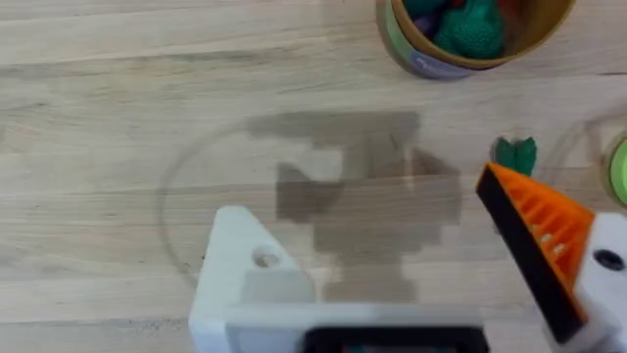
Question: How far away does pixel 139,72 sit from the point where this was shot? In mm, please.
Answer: That's 396 millimeters.

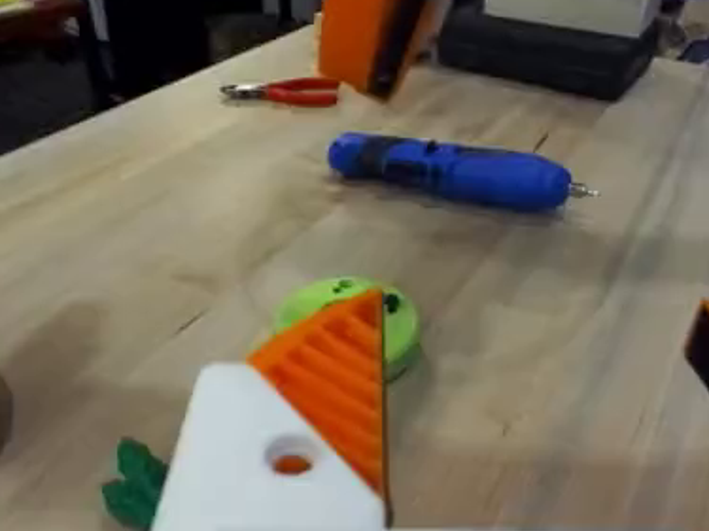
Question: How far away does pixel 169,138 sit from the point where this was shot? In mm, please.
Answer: That's 688 millimeters.

